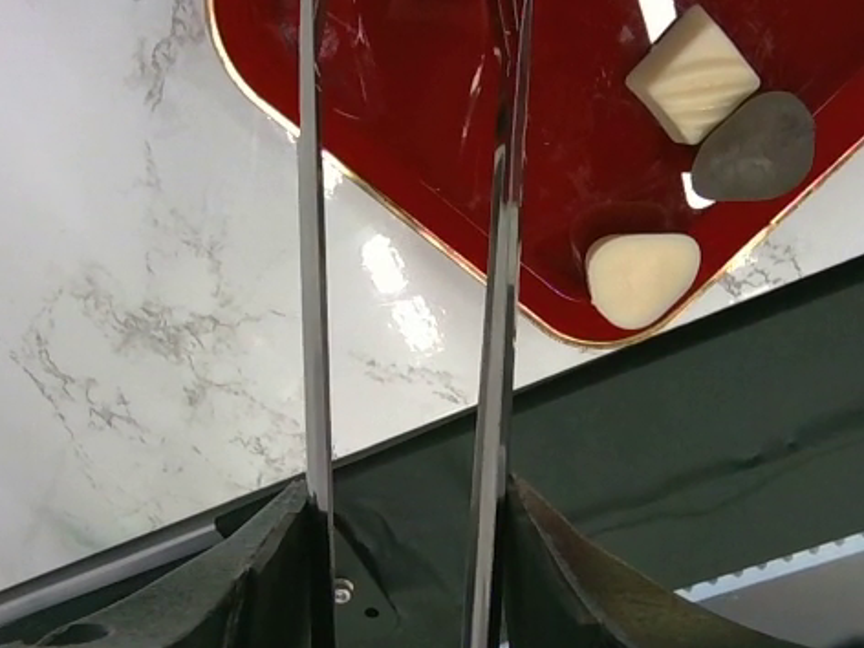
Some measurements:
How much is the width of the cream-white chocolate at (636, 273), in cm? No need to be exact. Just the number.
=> 3
